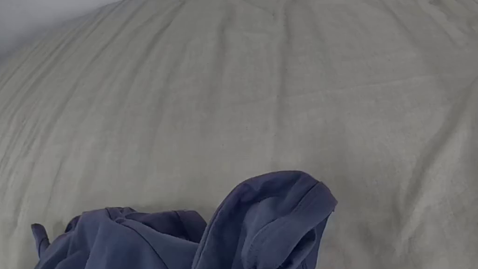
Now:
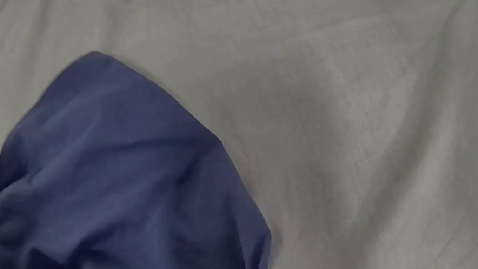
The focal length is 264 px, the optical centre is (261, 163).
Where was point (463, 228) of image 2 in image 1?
[475, 184]
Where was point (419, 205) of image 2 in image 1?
[447, 165]
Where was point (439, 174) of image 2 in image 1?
[460, 154]
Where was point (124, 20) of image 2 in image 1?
[288, 59]
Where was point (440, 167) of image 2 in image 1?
[460, 151]
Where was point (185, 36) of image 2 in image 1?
[328, 74]
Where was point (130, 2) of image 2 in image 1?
[290, 49]
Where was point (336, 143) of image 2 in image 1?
[405, 132]
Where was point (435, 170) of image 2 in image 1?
[457, 152]
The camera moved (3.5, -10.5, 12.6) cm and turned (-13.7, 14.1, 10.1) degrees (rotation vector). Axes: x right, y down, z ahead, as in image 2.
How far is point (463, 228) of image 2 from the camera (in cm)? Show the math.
Same point in image 1: (475, 184)
Lens distortion: too large to triangulate
Depth by eye ≈ 12.3 cm
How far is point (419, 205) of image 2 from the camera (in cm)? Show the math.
Same point in image 1: (447, 165)
Lens distortion: too large to triangulate
Depth by eye ≈ 12.7 cm
